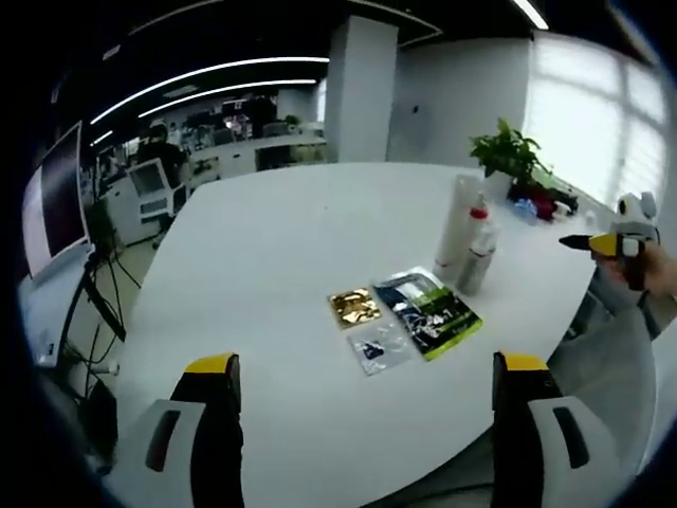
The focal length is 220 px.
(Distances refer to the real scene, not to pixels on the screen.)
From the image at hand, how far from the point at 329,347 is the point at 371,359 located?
5.4 centimetres

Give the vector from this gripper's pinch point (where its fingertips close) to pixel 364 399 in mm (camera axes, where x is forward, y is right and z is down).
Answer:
(85, 7, 100)

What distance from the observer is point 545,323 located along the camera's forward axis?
29.3 cm

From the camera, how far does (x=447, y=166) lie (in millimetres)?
1350

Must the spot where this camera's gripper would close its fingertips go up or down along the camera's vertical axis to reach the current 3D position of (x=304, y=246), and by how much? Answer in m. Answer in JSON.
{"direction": "up", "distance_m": 0.079}

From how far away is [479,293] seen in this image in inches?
14.00

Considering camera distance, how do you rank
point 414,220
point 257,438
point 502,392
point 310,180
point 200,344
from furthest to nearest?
point 310,180
point 414,220
point 200,344
point 257,438
point 502,392

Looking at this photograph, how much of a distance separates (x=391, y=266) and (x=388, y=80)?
2.978 meters

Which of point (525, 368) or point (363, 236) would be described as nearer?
point (525, 368)

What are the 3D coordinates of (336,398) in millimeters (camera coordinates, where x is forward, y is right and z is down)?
(209, -26, 149)

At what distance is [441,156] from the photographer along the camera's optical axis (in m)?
2.643

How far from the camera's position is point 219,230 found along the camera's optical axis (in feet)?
1.579

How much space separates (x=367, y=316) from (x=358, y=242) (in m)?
0.195

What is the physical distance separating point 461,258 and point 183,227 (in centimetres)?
70.1

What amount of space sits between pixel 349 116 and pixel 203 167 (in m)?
1.872

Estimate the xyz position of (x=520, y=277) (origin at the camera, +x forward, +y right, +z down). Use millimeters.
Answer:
(400, 352, 38)

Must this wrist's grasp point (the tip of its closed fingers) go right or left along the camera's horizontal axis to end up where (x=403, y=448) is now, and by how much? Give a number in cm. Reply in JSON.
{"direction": "right", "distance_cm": 4.6}

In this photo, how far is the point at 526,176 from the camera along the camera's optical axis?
779 mm

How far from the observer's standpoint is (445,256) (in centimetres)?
35.1

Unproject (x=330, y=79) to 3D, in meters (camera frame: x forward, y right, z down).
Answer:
(2.262, -0.402, -2.416)

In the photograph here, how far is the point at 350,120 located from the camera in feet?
7.908

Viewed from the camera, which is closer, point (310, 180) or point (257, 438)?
point (257, 438)

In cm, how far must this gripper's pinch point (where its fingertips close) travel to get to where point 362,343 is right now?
15.5

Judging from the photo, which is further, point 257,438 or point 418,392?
point 418,392

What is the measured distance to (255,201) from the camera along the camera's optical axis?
2.076ft

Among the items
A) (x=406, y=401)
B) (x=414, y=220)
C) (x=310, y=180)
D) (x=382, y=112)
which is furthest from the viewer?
(x=382, y=112)

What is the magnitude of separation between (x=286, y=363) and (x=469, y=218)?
336 mm
